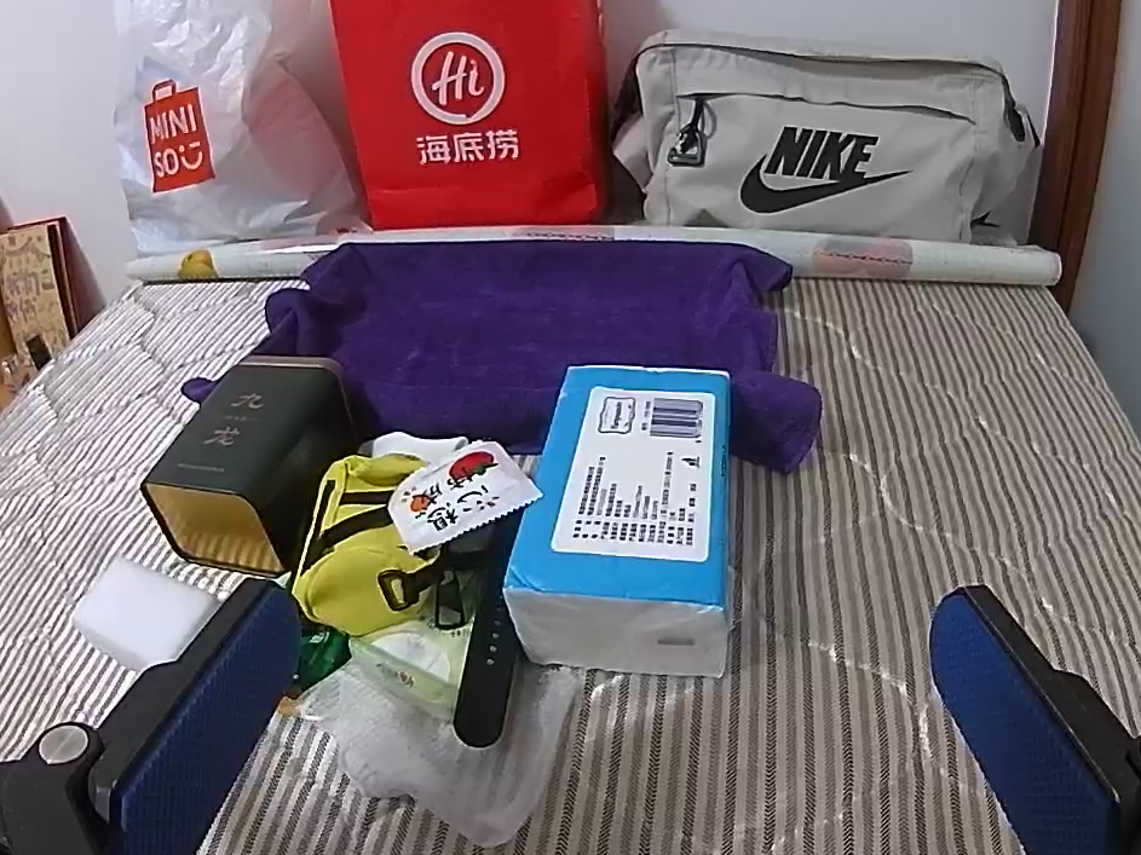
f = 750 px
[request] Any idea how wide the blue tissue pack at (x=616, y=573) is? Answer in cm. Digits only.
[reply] 8.8
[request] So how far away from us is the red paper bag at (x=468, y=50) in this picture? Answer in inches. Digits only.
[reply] 23.2
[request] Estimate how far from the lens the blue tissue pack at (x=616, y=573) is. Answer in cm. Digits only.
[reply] 28.6
